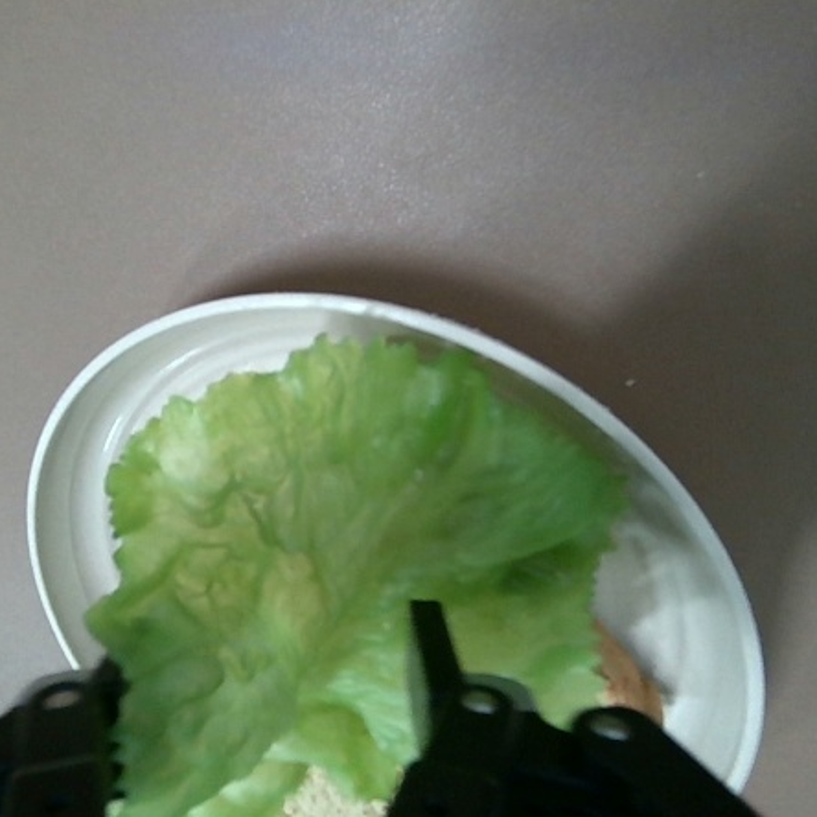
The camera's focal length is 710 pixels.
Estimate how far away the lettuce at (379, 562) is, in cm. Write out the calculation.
Actual span ~ 10.3 cm
Opposite edges: (90, 607), (609, 528)
Span in the image = sqrt((609 - 90)**2 + (607 - 528)**2) = 525 px
Distance from the camera = focal length * actual span / span in the image = 710 * 10.3 / 525 = 13.9 cm
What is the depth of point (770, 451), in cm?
15.7
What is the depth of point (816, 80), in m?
0.128
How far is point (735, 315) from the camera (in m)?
0.148
